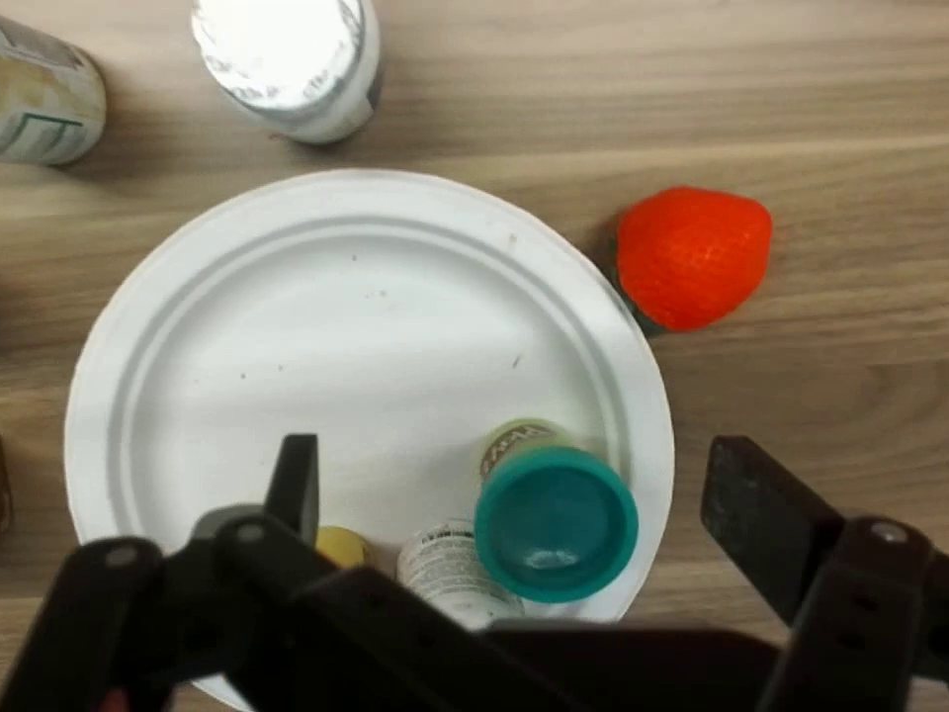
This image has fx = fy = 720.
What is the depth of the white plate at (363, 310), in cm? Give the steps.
True span: about 20.5 cm
Edges: (91, 332), (670, 425)
Apparent span = sqrt((670 - 91)^2 + (425 - 332)^2) = 586 px
Depth = focal length * true span / apparent span = 720 * 20.5 / 586 = 25.2 cm
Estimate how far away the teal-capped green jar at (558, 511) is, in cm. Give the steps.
True span: about 5.0 cm
Edges: (477, 505), (636, 517)
Apparent span = sqrt((636 - 477)^2 + (517 - 505)^2) = 159 px
Depth = focal length * true span / apparent span = 720 * 5.0 / 159 = 22.6 cm
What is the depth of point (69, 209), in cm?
26.1
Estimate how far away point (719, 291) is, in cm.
21.9
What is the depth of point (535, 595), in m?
0.23
